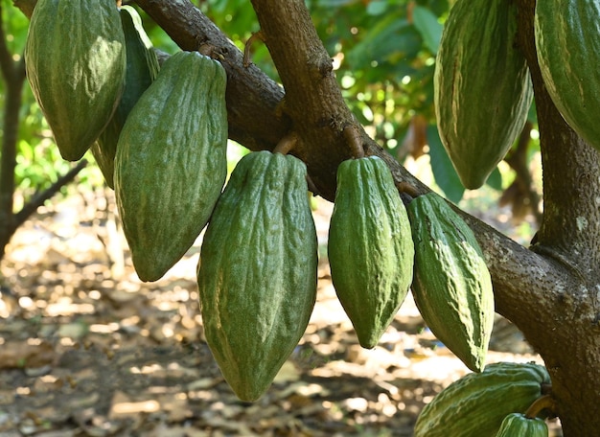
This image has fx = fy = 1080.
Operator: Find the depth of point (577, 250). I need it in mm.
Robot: 975 millimeters
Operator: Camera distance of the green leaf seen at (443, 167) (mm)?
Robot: 1425 millimeters
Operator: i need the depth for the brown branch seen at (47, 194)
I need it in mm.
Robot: 1583 millimeters
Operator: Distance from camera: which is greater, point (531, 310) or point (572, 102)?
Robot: Point (531, 310)
